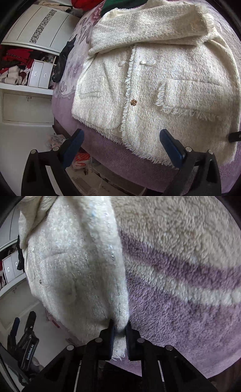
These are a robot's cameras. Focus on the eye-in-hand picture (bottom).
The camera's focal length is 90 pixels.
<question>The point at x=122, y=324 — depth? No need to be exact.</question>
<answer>11 cm</answer>
